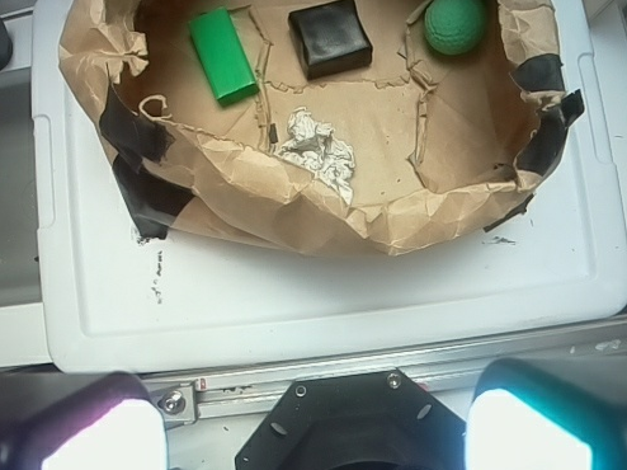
Tell me which of the spot at pixel (588,224) and the spot at pixel (94,0) is more distant from the lens.
a) the spot at pixel (588,224) b) the spot at pixel (94,0)
Answer: a)
What's the distance from my viewpoint to the spot at pixel (495,55)?
a) 15.1 centimeters b) 27.8 centimeters
Answer: b)
The green block seen at (222,55) is less than 40 centimeters from camera, true?
a) No b) Yes
Answer: b)
Compute the depth of the spot at pixel (301,47) in camera coordinates.
a) 16.0 centimeters b) 8.8 centimeters c) 28.9 centimeters d) 4.9 centimeters
Answer: c)
If I'm looking through this camera, how far away is the spot at pixel (170,69)?
a) 14.4 centimeters b) 20.7 centimeters c) 29.8 centimeters d) 42.8 centimeters
Answer: c)
At what distance from the camera does the spot at pixel (566,212) appear?
a) 97.7 centimeters b) 65.8 centimeters c) 29.8 centimeters d) 44.3 centimeters
Answer: c)
